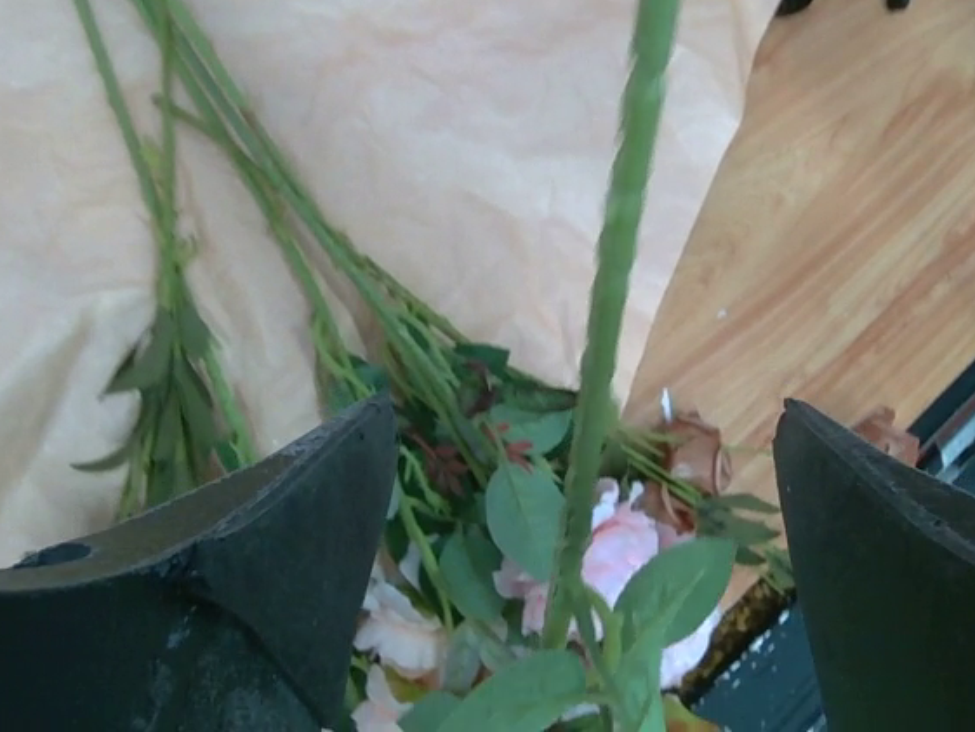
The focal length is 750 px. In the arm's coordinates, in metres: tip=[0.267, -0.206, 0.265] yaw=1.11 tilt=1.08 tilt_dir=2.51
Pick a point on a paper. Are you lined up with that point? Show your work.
Paper: pixel (417, 19)
Spot straight below the gripper: (439, 429)
Offset right in the picture ≈ -0.020 m
Offset up in the picture ≈ 0.218 m
Picture right, in the arm's axes = (cos(yaw), sin(yaw)) = (cos(1.11), sin(1.11)) = (0.445, 0.896)
Picture up, in the arm's axes = (-sin(yaw), cos(yaw)) = (-0.896, 0.445)
Move = offset right × picture right + offset up × picture up = -0.020 × (0.445, 0.896) + 0.218 × (-0.896, 0.445) = (-0.204, 0.079) m
New position = tip + move = (0.267, -0.206) + (-0.204, 0.079) = (0.063, -0.127) m
Distance to move = √((-0.204)² + 0.079²) = 0.219 m
Lined up (within 0.02 m)? 0.219 ≥ 0.02, so no
